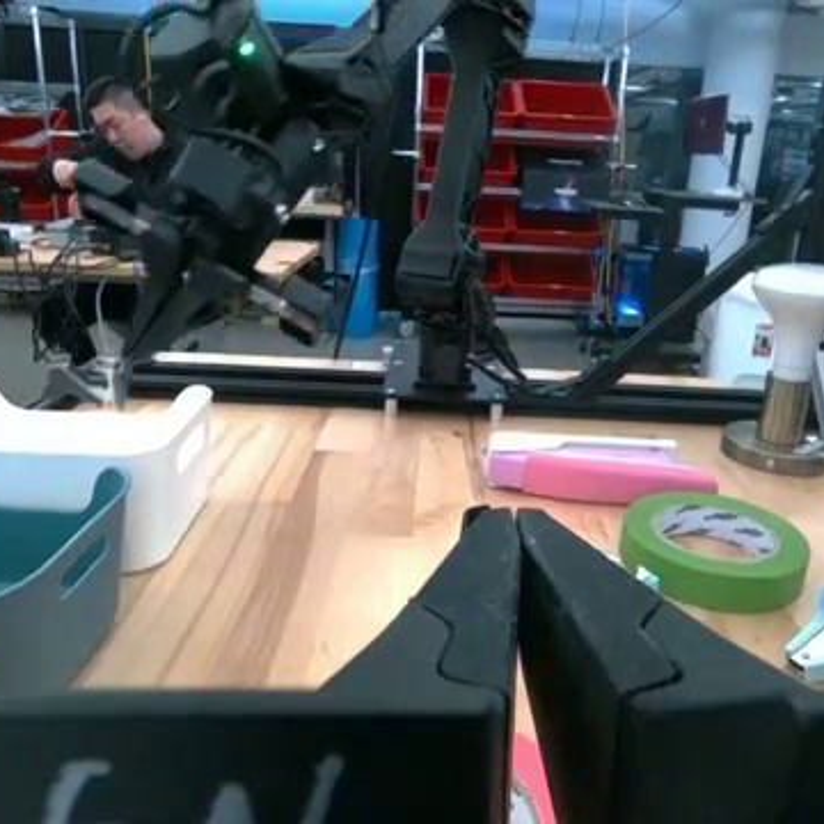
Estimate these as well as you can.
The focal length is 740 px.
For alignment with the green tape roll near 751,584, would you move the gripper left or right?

right

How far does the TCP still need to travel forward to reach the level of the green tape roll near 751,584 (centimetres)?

28.6cm

